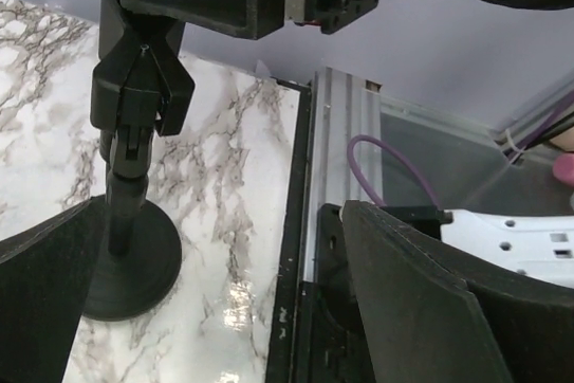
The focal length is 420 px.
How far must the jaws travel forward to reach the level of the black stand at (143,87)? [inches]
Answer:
2 inches.
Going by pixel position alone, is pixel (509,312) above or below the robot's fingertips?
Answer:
Below.
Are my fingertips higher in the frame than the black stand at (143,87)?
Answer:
No.
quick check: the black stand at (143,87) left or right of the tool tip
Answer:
Left.
